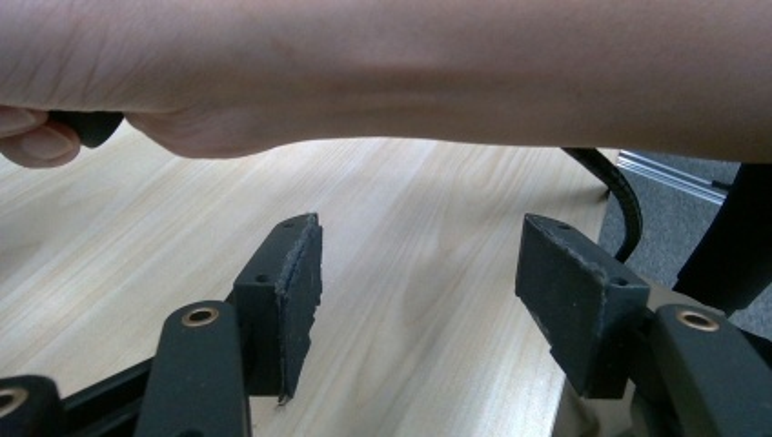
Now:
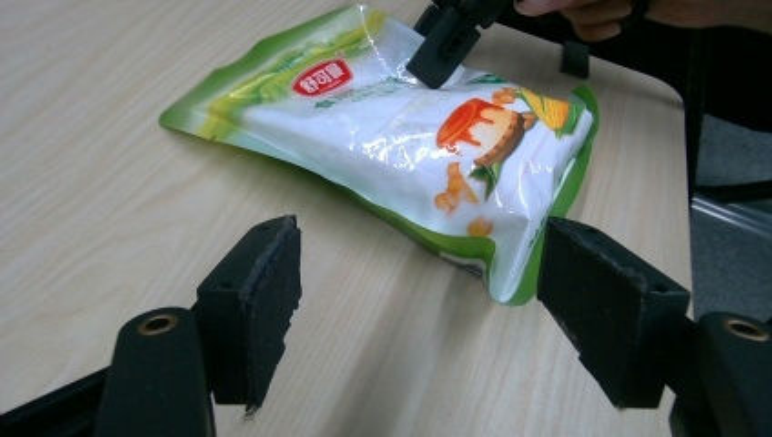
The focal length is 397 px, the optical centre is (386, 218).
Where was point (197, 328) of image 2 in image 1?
on the gripper
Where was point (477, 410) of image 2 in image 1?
[463, 163]
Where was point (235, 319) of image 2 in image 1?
on the gripper
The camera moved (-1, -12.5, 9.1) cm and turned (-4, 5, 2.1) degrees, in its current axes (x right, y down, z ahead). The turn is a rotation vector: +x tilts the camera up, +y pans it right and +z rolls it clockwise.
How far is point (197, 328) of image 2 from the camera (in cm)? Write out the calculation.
Same point in image 1: it moves with the camera, so can't triangulate
Depth: about 6.5 cm
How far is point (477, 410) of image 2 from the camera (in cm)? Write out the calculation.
Same point in image 1: (463, 163)
Lens distortion: small
Corrected for the turn = (463, 163) rotated by (4, -5, -2.1) degrees = (426, 133)
Disparity in y = 133 - 410 = -277 px
Pixels from centre = 133 - 218 = -85 px
Depth = (focal length * move down - pixels from centre * move ahead) / disparity = (397 * (-12.5) - (-85) * 9.1) / (-277) = (-4962.5 - (-773.5)) / (-277) = -4189 / (-277) = 15.1 cm
